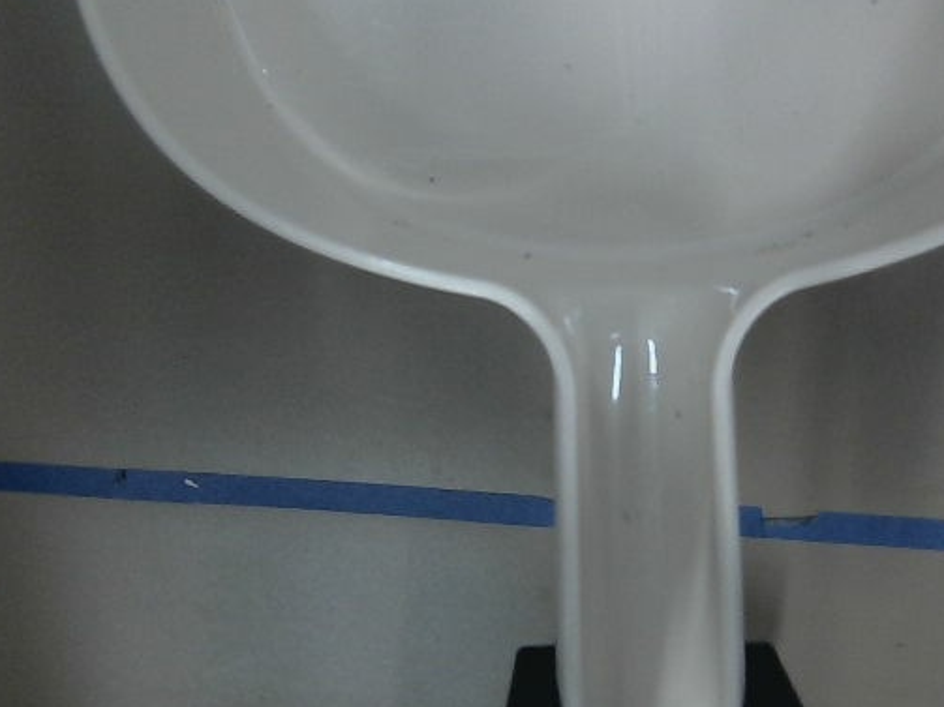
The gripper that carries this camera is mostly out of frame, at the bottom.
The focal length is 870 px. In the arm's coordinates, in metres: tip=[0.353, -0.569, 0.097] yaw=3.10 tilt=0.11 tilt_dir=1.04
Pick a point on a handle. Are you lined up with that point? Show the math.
Handle: at (650, 666)
Spot straight below the gripper: (646, 700)
Offset right in the picture ≈ 0.001 m
Offset up in the picture ≈ 0.007 m
Picture right, in the arm's axes = (cos(yaw), sin(yaw)) = (cos(3.10), sin(3.10)) = (-0.999, 0.042)
Picture up, in the arm's axes = (-sin(yaw), cos(yaw)) = (-0.042, -0.999)
Move = offset right × picture right + offset up × picture up = 0.001 × (-0.999, 0.042) + 0.007 × (-0.042, -0.999) = (-0.001, -0.007) m
Goal = tip + move = (0.353, -0.569) + (-0.001, -0.007) = (0.352, -0.576) m
Length of the move = √((-0.001)² + (-0.007)²) = 0.007 m
Lined up (within 0.02 m)? 0.007 < 0.02, so yes
